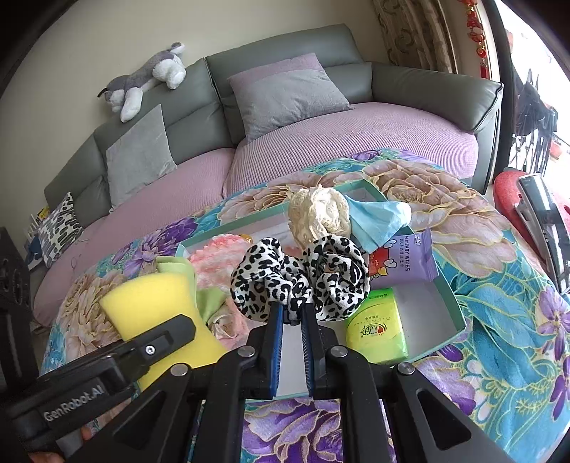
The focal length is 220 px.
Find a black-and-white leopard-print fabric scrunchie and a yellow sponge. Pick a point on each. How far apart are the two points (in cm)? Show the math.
Black-and-white leopard-print fabric scrunchie: pixel (331, 279), depth ≈ 12.7 cm
Yellow sponge: pixel (145, 301), depth ≈ 12.6 cm
Offset in the image plane ≈ 12.6 cm
Depth offset = 12.7 - 12.6 = 0.1 cm
Distance = √(offset in the image plane² + depth offset²) = √(12.6² + 0.1²) = 12.6 cm
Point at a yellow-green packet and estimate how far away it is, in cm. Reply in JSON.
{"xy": [374, 333], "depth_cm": 15.2}
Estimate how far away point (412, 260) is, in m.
0.163
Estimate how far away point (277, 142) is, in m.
0.589
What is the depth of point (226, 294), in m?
0.217
